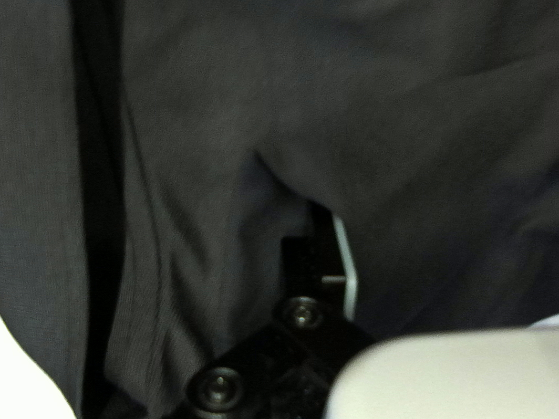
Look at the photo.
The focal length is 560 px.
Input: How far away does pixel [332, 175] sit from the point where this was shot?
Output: 171 mm
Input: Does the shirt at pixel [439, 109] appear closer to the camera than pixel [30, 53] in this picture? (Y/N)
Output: N
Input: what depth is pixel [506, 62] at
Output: 182 mm
